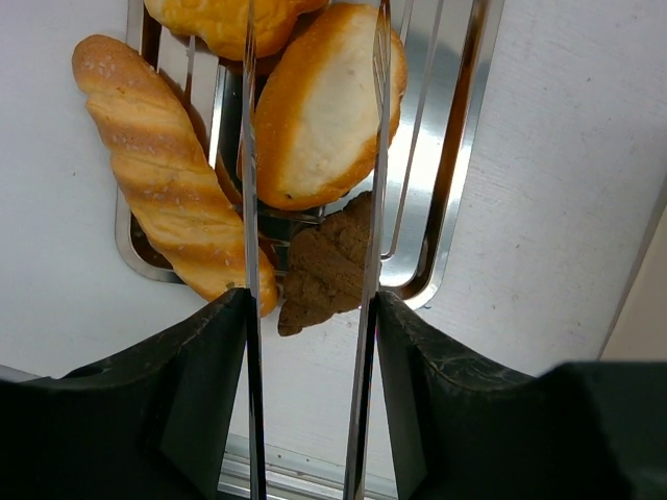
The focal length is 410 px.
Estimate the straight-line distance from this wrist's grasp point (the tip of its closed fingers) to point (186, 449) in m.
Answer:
0.07

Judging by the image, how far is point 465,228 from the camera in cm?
33.4

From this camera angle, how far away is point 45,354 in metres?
0.34

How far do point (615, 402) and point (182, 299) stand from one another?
0.34 metres

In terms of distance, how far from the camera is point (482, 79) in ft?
0.99

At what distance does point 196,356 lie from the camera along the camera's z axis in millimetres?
92

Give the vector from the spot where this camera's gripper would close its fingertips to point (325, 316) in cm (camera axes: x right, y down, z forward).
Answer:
(0.5, 2.8, 14.6)

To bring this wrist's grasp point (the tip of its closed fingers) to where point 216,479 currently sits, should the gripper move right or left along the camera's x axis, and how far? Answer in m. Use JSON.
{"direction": "left", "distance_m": 0.024}

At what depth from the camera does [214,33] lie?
0.846 ft

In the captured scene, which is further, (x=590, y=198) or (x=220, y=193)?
(x=590, y=198)

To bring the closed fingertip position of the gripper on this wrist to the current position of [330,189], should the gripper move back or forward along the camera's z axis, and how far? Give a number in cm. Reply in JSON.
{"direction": "forward", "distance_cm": 12.8}

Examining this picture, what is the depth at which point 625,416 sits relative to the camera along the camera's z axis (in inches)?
1.22

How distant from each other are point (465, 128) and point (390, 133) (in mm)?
67

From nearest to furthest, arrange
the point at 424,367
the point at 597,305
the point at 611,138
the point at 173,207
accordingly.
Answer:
the point at 424,367, the point at 173,207, the point at 611,138, the point at 597,305

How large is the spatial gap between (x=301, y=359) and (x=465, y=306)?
0.482 feet

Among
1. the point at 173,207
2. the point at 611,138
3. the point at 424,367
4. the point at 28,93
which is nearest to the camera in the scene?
the point at 424,367

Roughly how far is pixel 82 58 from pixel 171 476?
0.898ft

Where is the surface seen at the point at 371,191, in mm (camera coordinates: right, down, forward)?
(35, -48, 316)

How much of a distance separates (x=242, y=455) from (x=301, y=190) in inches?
10.03

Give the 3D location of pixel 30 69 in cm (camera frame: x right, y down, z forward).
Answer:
(-21.4, -13.4, 29.3)

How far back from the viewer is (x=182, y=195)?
27.0 centimetres

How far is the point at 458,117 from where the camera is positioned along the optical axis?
0.31 metres

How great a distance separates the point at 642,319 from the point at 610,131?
0.507ft

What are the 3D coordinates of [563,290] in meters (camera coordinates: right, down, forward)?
(0.204, 0.031, 0.349)

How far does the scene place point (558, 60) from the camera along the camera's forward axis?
1.011 ft

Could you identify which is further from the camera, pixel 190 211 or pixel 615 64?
pixel 615 64

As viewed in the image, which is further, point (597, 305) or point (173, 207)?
point (597, 305)
